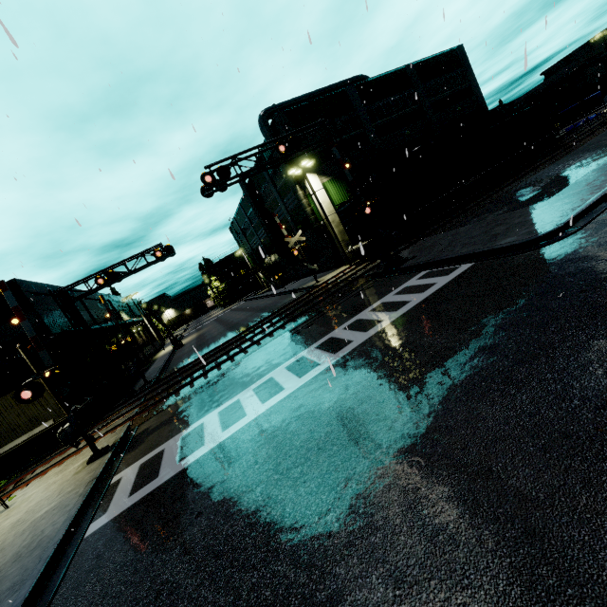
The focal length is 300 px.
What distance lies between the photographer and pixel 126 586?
16.8 feet

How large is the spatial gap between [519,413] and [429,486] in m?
1.70

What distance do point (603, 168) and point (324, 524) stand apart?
18985 mm

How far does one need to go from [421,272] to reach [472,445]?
36.1 feet

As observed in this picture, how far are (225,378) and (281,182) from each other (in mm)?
25205

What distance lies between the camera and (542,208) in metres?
12.9

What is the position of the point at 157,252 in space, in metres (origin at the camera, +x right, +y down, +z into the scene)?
(-10.52, -3.67, 21.92)

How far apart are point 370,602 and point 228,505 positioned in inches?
134

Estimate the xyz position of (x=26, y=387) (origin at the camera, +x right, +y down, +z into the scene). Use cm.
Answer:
(-1025, 310, 1122)

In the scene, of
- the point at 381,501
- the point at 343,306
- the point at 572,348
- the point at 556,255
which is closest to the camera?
the point at 381,501

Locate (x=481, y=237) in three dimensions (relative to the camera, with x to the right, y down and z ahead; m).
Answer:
(7.92, -2.94, 13.52)

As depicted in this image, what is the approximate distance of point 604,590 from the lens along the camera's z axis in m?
2.43

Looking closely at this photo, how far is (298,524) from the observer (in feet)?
14.8

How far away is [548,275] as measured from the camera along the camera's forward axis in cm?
772

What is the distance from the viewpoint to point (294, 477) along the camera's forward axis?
5.52 metres

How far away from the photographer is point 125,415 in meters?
16.7

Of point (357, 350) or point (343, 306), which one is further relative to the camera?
point (343, 306)

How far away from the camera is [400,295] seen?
41.2ft

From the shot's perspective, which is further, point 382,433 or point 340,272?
point 340,272

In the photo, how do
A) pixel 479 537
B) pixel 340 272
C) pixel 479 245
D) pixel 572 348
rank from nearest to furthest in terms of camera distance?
pixel 479 537 < pixel 572 348 < pixel 479 245 < pixel 340 272

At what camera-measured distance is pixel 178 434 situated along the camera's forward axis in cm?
1059

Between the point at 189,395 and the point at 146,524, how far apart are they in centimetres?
880

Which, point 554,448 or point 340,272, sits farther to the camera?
point 340,272
